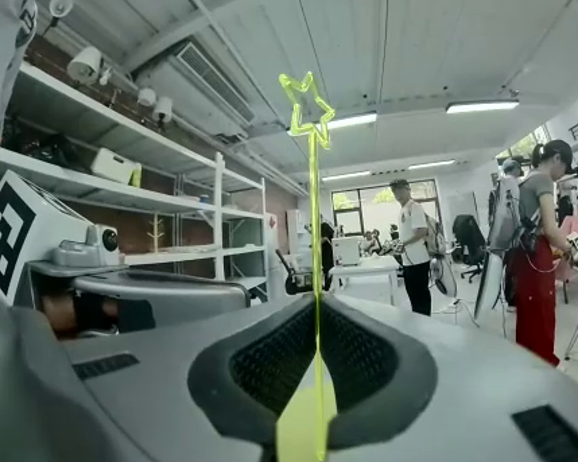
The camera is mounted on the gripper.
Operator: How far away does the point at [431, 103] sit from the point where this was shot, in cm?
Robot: roughly 216.2 cm
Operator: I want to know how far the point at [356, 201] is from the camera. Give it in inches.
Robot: roughly 186.3 in
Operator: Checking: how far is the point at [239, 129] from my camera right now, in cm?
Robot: roughly 261.4 cm
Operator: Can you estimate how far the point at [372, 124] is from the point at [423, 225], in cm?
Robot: roughly 216.8 cm
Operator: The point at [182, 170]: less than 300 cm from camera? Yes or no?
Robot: yes
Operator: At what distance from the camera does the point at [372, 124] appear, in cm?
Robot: roughly 294.3 cm
